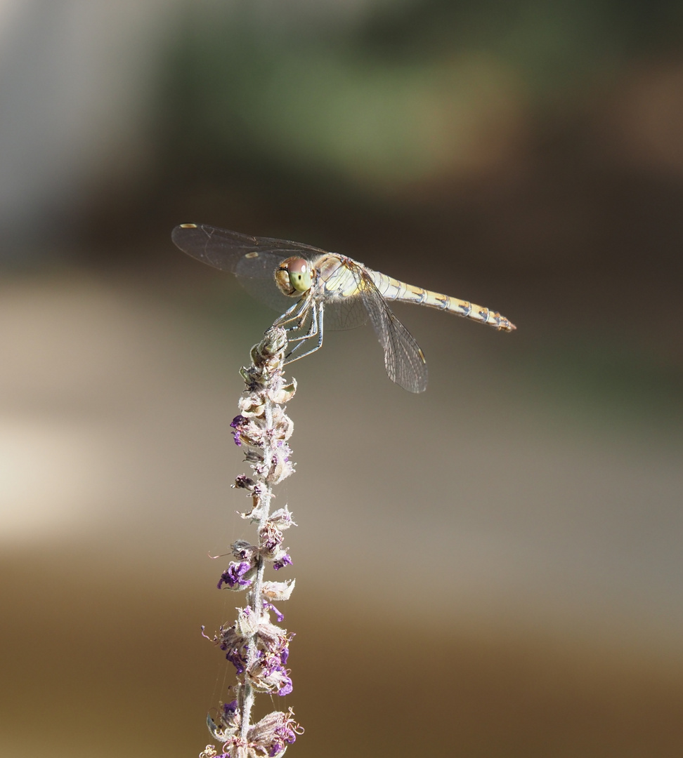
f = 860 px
range to the dragonfly at 326,293	11.3 cm
